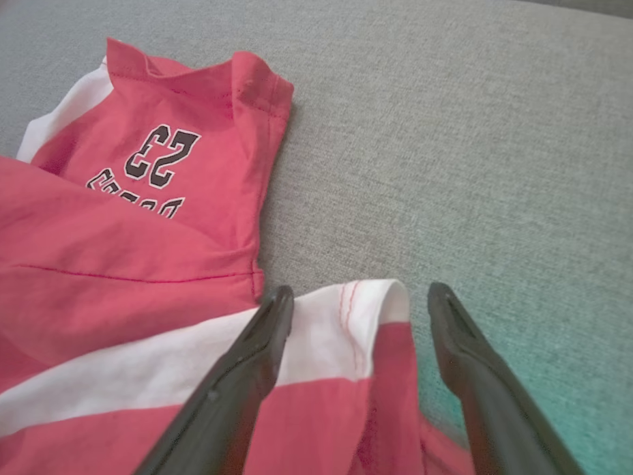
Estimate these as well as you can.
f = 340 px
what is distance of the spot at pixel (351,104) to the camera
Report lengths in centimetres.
Somewhere near 16.6 cm.
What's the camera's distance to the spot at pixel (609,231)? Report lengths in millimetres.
Its depth is about 106 mm.
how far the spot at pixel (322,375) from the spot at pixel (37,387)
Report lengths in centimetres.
roughly 10.3 cm
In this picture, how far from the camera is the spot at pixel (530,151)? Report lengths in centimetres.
Roughly 12.9 cm.
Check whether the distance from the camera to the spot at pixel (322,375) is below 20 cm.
yes
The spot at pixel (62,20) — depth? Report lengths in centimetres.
Around 31.2 cm.
